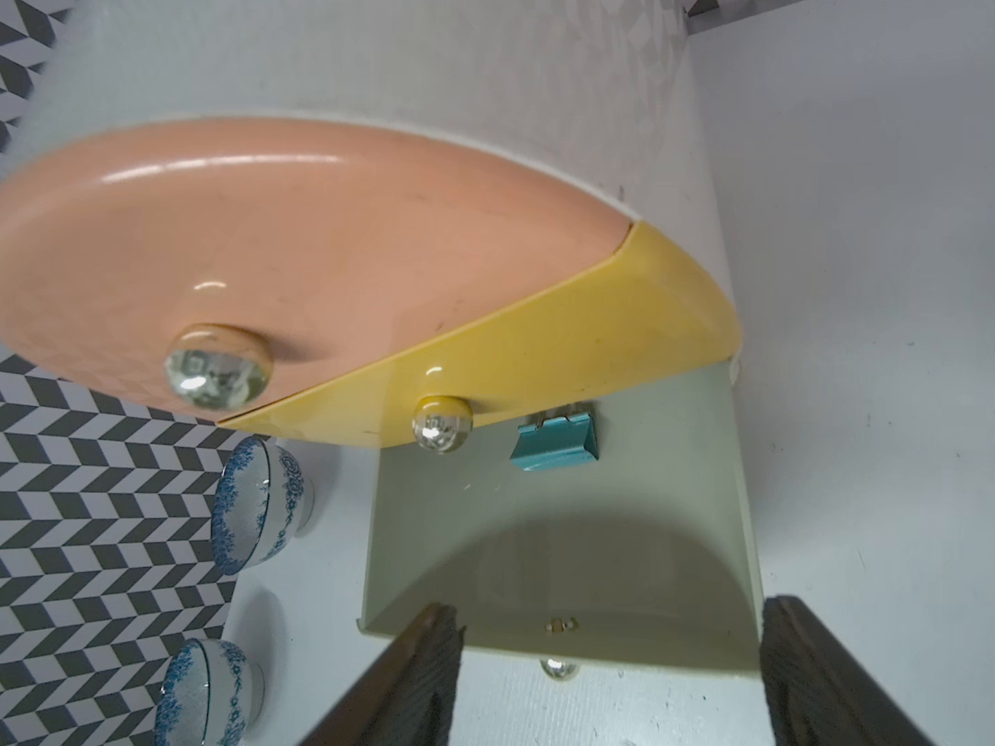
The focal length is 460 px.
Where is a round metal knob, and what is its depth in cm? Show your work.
Position in the image: (218, 363)
Endpoints: (209, 410), (226, 326)
Span in the image = √((226 - 209)² + (410 - 326)²) = 86 px
Actual span ≈ 1.8 cm
Depth = focal length · actual span / span in the image = 460 · 1.8 / 86 = 9.6 cm
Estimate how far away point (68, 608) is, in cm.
46.6
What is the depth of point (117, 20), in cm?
7.9
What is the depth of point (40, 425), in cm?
43.5
